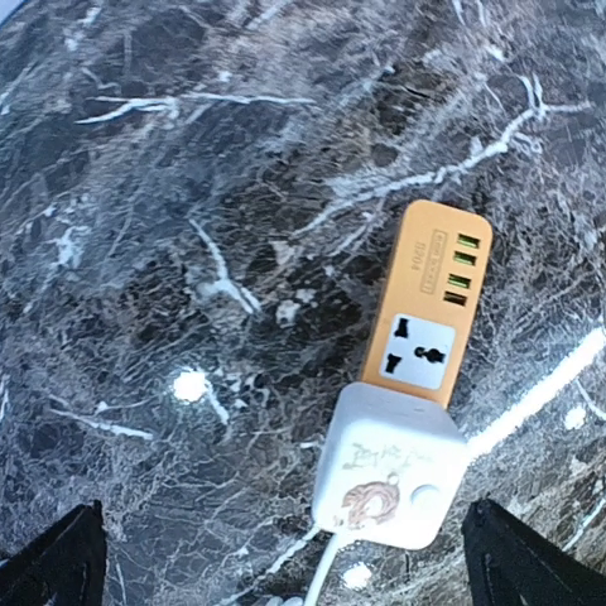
The sideways direction that takes the gripper away from the plug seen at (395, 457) is left.
the way the socket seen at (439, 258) has to move sideways to be horizontally centred in the shot: left.
Toward the plug, the socket must move in the image in this vertical direction: down.
